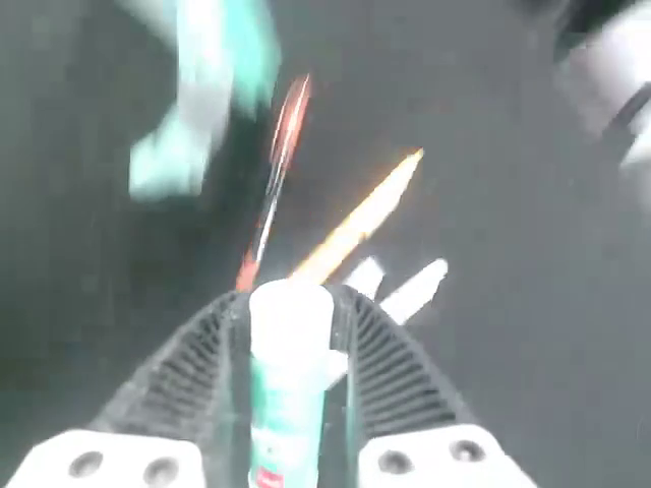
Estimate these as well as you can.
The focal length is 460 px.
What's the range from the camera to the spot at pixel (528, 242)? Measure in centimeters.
Depth: 36.1 centimetres.
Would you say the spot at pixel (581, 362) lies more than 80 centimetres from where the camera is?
no
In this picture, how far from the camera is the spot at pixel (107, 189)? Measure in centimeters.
It's 26.2 centimetres away.
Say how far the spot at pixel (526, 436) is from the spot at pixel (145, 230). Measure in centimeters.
The distance is about 28.1 centimetres.
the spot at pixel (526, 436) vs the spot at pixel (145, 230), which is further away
I think the spot at pixel (526, 436).
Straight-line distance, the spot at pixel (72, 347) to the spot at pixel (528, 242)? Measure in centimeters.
That's roughly 31.8 centimetres.
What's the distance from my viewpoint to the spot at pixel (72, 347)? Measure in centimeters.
It's roughly 23.7 centimetres from the lens.
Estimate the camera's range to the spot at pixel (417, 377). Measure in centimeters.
9.6 centimetres from the camera.
